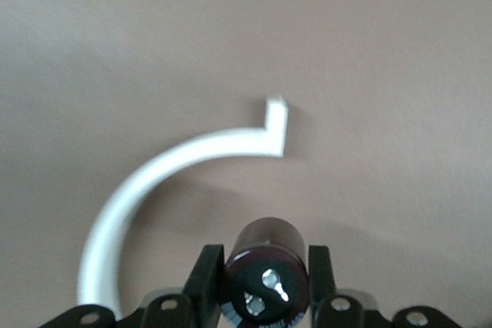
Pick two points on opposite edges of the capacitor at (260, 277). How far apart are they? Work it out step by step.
Physical size ≈ 2.8 cm
Edge pixels: (222, 277), (307, 277)
Size in the image = 307 − 222 = 85 px
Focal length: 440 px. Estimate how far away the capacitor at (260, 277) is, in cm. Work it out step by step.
Distance = focal length × physical size / size in the image = 440 × 2.8 / 85 = 14.5 cm
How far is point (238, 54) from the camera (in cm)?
23.7
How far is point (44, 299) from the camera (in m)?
0.233
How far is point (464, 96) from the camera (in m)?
0.242
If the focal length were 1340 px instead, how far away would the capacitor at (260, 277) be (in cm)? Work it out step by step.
Distance = focal length × physical size / size in the image = 1340 × 2.8 / 85 = 44.1 cm
